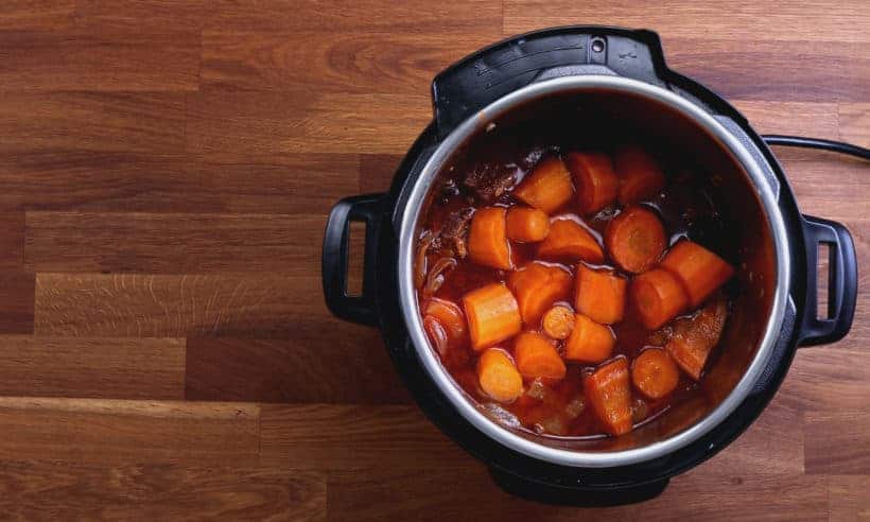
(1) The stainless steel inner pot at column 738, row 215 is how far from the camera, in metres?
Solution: Roughly 0.803 m.
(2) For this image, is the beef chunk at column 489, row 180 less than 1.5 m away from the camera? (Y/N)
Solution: Y.
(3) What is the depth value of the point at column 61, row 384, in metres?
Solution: Roughly 0.936 m.
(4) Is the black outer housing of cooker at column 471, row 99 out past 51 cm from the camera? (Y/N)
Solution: Y.
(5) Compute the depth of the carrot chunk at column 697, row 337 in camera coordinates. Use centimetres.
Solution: Roughly 81.8 cm.
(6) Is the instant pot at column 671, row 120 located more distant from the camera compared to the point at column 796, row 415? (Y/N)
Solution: N.
